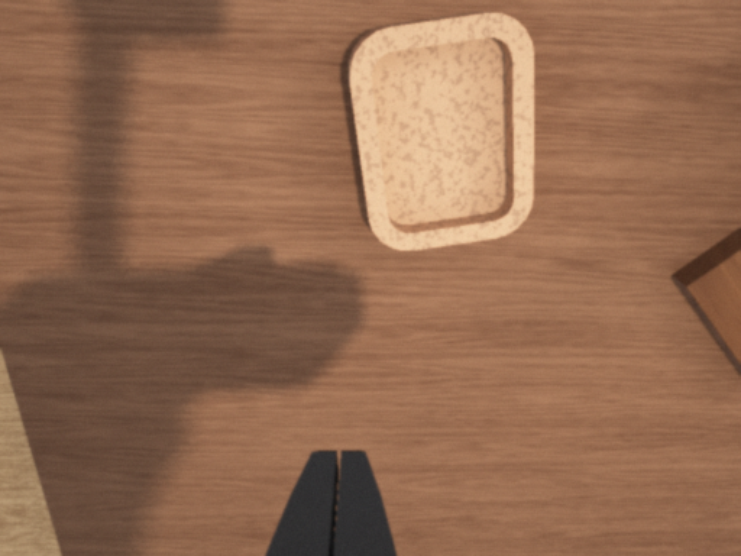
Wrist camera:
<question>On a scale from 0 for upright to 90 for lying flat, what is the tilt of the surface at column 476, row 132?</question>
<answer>90 degrees</answer>
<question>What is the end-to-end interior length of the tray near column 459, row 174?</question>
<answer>7.7cm</answer>
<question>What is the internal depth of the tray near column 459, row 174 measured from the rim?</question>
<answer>1.1cm</answer>
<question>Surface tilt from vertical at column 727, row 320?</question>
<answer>90 degrees</answer>
